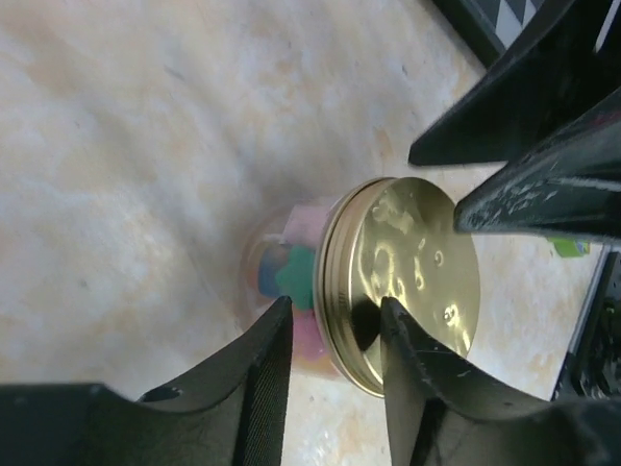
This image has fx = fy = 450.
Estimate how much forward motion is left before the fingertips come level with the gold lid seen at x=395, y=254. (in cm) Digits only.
1.7
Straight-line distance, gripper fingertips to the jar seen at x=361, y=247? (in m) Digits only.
0.022
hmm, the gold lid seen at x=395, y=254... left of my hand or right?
right
